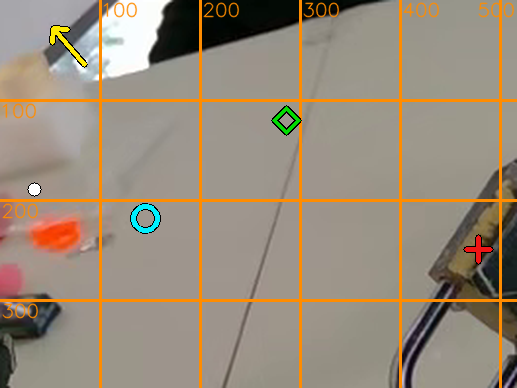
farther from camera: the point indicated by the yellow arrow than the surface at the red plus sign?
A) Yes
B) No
A
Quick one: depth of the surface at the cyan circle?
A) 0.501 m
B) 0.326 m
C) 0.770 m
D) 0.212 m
A
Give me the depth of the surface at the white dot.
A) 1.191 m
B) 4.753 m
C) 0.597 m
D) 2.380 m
C
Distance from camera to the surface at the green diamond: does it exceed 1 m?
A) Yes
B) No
B
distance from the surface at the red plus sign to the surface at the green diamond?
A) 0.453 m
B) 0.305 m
A
